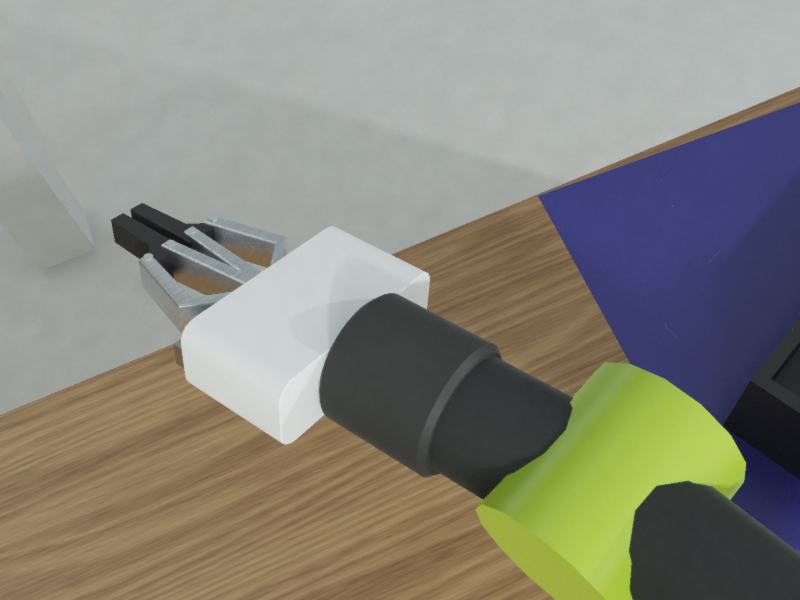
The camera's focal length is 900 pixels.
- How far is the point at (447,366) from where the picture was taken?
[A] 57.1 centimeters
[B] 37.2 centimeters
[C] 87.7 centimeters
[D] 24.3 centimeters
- [B] 37.2 centimeters
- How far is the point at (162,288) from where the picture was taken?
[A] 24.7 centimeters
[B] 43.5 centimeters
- [B] 43.5 centimeters
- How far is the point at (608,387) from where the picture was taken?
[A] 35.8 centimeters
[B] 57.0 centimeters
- [A] 35.8 centimeters
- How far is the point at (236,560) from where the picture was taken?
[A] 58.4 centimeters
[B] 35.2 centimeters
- [A] 58.4 centimeters
